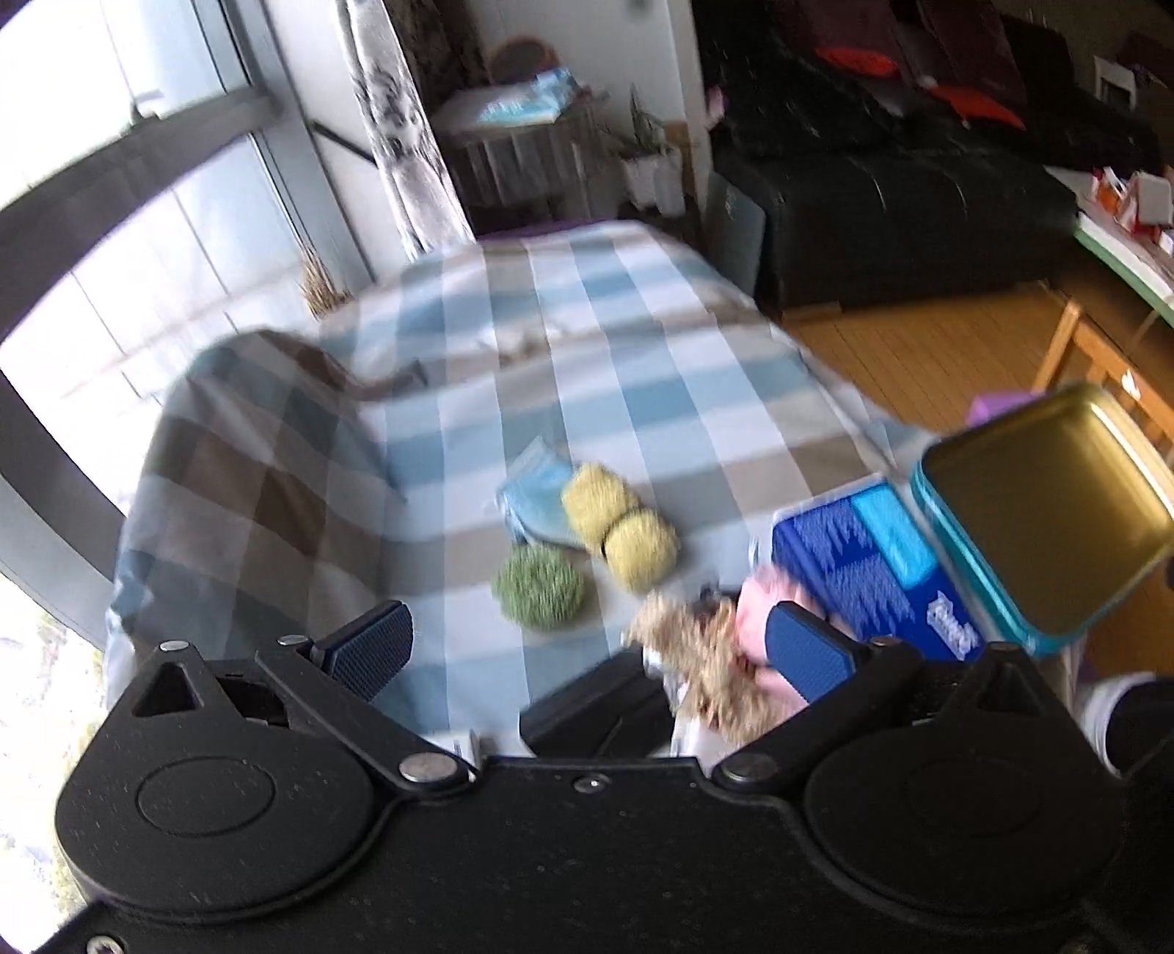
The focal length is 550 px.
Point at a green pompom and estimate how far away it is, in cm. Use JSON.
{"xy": [540, 588], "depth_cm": 36.4}
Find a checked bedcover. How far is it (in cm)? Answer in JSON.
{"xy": [632, 368], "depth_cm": 55.2}
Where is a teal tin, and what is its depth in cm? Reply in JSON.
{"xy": [1043, 514], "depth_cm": 35.1}
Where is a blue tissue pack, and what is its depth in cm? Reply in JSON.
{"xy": [866, 566], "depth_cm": 30.9}
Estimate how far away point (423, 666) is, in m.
0.39
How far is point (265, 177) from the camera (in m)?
1.02
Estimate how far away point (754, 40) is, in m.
0.98
